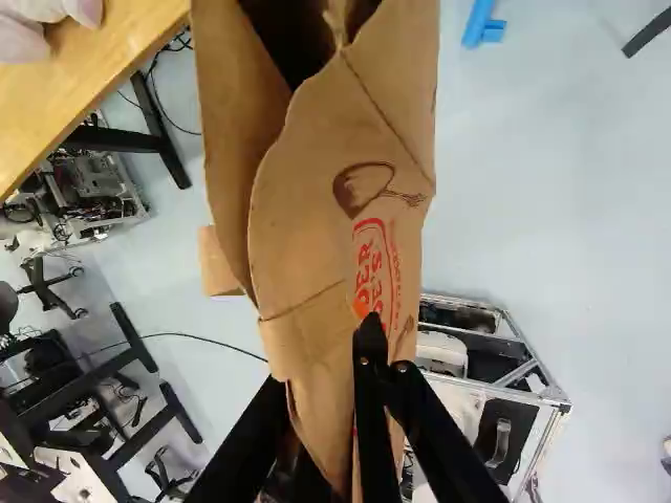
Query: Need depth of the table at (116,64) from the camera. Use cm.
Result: 44.4 cm.
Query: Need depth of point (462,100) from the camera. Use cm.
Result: 89.8 cm.
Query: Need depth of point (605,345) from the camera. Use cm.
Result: 100.7 cm.
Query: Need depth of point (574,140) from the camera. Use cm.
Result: 84.3 cm.
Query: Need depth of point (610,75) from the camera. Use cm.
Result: 76.1 cm.
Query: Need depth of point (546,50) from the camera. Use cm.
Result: 79.1 cm.
